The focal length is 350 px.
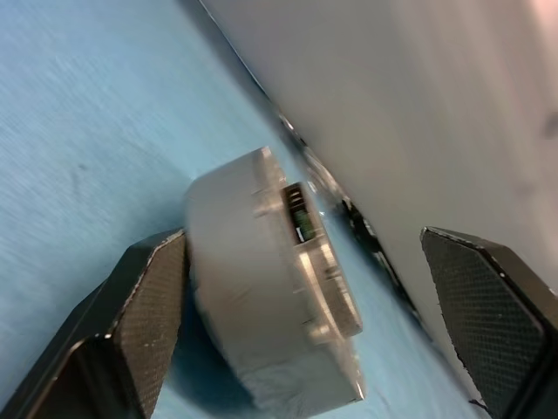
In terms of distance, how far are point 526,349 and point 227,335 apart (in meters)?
0.065

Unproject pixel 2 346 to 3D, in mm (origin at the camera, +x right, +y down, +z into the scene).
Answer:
(-56, 27, 68)

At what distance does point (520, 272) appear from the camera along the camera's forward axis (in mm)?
68

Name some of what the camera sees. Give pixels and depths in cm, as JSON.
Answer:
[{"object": "motor housing", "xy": [261, 296], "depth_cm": 8.9}]

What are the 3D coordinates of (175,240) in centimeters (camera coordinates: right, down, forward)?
(-2.6, 0.7, 8.7)

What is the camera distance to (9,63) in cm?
11.2

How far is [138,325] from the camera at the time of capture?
0.065 m

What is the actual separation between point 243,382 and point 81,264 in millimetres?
55

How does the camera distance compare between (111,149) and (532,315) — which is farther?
(111,149)

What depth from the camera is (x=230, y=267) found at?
3.54 inches

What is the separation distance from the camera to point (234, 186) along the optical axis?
108mm

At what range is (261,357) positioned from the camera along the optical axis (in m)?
0.090

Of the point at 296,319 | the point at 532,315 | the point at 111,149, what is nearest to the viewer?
the point at 532,315

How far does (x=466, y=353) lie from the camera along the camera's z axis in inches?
3.22

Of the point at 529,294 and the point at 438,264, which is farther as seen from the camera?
the point at 438,264

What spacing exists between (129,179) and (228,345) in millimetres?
77

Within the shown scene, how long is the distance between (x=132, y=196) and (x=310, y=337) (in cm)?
8.2

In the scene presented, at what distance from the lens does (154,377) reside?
0.073m
